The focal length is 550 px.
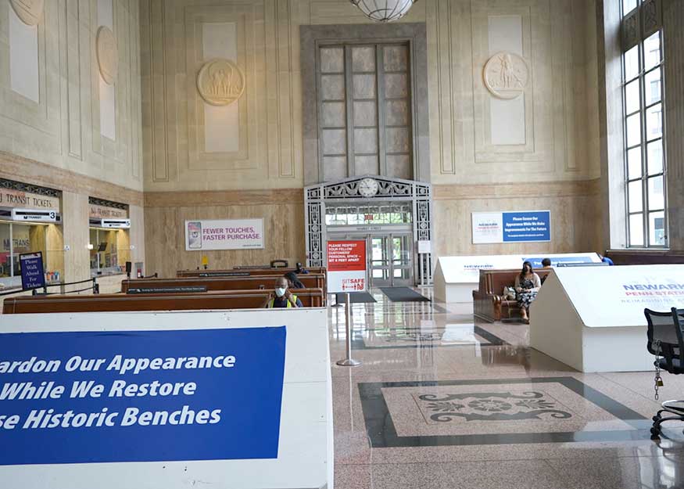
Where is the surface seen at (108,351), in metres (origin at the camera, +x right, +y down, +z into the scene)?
(-1.11, 0.51, 2.63)

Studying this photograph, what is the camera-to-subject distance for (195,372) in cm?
252

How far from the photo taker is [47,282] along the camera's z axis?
476 inches

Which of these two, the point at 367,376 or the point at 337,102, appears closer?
the point at 367,376

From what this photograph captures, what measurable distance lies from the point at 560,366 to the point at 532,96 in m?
17.0

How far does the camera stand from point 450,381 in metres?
6.57

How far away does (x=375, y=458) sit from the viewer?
4.27m

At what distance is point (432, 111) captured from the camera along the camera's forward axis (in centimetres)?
2178

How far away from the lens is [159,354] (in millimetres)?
2615

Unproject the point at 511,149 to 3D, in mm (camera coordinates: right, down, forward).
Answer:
(6657, -3743, 21766)

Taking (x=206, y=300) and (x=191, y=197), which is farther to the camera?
(x=191, y=197)

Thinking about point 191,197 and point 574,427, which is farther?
point 191,197

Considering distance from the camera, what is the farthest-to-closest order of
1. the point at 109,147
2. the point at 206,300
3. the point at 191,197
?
the point at 191,197
the point at 109,147
the point at 206,300

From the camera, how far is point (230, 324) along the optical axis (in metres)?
2.77

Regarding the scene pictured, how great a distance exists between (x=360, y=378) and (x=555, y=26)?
19794 millimetres

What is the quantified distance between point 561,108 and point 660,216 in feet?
19.6

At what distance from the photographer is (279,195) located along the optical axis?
2159 centimetres

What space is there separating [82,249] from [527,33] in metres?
18.0

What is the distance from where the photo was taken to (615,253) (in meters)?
19.7

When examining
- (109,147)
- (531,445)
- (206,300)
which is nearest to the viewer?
(531,445)

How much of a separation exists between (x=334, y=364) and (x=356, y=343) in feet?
5.75

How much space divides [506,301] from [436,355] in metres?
3.78

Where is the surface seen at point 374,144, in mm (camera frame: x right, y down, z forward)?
(1273, -3975, 22031)
